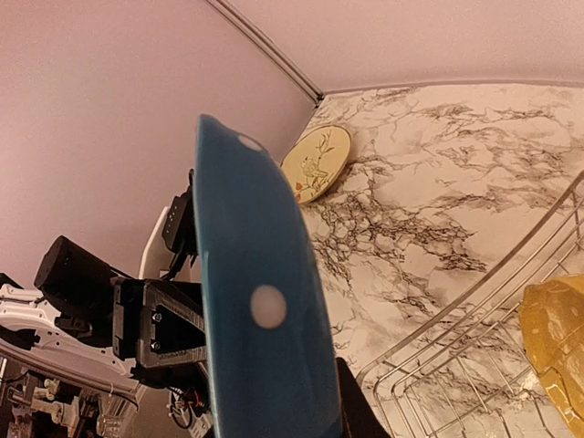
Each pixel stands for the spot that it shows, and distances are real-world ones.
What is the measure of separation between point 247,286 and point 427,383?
0.346 m

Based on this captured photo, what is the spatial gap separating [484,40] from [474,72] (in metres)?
0.081

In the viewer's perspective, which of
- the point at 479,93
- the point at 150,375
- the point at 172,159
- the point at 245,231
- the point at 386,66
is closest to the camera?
the point at 245,231

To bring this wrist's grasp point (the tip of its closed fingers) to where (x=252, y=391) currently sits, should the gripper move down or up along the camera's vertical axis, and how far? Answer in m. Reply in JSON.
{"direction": "up", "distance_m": 0.018}

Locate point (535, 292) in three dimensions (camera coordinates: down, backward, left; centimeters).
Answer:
(5.6, -17.5, -18.4)

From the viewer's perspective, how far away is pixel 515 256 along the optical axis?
0.977 feet

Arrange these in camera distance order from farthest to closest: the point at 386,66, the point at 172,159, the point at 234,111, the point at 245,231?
the point at 234,111, the point at 172,159, the point at 386,66, the point at 245,231

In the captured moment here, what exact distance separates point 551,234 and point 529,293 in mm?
158

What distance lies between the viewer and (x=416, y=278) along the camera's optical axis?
15.15 inches

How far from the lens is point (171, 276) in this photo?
25.1cm

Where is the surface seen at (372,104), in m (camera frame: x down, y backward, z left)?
(-0.243, -0.636, -0.192)

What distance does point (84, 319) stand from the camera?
0.870 feet

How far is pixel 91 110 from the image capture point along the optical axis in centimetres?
57.2

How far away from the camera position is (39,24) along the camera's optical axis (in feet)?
1.477

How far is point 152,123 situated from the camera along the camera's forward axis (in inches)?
25.82

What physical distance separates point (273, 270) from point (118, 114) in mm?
695

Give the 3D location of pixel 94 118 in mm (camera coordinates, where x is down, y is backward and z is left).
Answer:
(-215, -579, 415)

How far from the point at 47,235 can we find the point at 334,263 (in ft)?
2.017

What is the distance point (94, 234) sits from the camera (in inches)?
24.72

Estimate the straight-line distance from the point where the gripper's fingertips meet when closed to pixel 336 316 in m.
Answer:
0.373

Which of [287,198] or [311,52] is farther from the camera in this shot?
[311,52]

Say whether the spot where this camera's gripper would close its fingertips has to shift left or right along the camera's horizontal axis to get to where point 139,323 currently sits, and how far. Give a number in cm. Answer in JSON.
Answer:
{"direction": "left", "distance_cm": 11.1}

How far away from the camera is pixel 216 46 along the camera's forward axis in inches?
27.38

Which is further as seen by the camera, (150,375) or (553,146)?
(150,375)

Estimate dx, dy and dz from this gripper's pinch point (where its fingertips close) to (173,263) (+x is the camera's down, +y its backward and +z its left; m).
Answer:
(-0.013, -0.154, 0.092)

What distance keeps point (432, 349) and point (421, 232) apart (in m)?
0.165

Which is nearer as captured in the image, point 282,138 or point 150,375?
point 150,375
